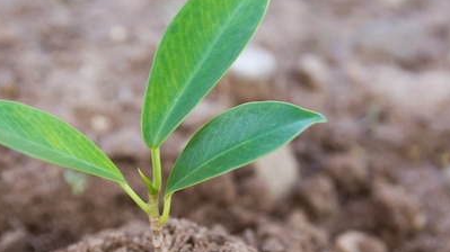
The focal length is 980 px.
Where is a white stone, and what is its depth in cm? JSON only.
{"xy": [279, 172], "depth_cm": 45.9}
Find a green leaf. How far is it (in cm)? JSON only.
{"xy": [203, 46], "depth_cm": 31.9}
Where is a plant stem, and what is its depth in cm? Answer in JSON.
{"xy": [156, 219], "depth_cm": 32.2}
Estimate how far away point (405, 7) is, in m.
0.625
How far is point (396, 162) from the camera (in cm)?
48.7
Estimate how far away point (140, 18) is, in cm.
54.3
